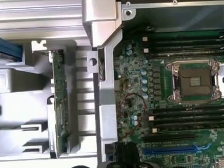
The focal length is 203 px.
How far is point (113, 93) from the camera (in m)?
0.217
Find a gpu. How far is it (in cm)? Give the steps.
Pixel: (60, 101)
Edge pixels: (58, 49), (63, 152)
Apparent size = sqrt((63 - 58)^2 + (152 - 49)^2) = 103 px
Physical size ≈ 16.3 cm
Distance = focal length * physical size / apparent size = 203 * 16.3 / 103 = 32.1 cm
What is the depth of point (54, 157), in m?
0.297
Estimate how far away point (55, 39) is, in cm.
38.1
